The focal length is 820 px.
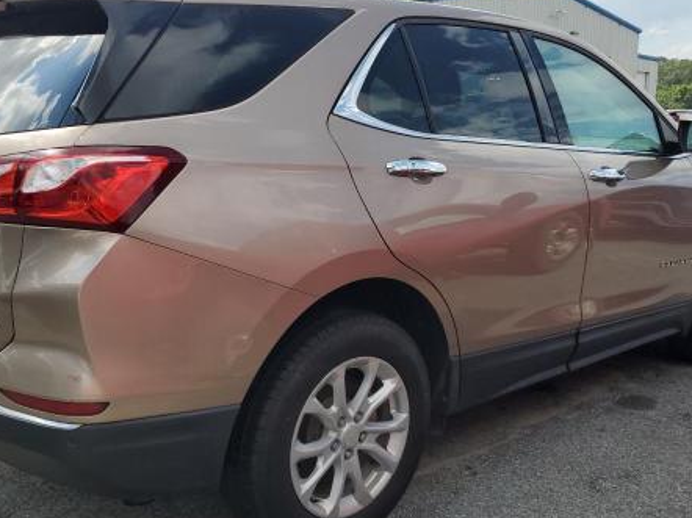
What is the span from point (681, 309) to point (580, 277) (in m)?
1.15

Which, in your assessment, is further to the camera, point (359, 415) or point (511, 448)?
point (511, 448)

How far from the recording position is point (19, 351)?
2.10 m

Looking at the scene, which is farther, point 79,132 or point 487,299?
point 487,299

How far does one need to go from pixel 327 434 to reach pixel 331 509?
0.24m

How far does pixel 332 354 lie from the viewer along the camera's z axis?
244cm

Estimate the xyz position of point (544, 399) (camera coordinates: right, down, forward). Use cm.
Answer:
(98, 70, 405)

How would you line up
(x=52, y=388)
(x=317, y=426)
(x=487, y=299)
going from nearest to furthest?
(x=52, y=388)
(x=317, y=426)
(x=487, y=299)

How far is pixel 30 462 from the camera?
215 cm

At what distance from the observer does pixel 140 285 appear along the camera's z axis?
203cm

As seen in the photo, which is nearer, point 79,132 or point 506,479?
point 79,132

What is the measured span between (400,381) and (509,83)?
1336 millimetres

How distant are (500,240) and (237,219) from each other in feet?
3.80

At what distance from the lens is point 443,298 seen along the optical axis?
9.24 feet

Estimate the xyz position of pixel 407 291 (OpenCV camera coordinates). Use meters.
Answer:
(0.21, 0.11, 2.74)

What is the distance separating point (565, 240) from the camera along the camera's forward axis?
3.28m

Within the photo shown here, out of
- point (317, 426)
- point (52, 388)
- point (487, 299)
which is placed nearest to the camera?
point (52, 388)

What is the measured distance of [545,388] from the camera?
4.21 m

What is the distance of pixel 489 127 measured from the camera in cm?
308

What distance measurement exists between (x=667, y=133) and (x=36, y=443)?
3.33 meters

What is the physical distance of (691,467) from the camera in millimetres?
3282

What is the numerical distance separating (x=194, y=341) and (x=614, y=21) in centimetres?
4259

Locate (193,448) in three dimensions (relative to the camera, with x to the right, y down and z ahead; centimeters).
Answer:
(-41, 52, 221)
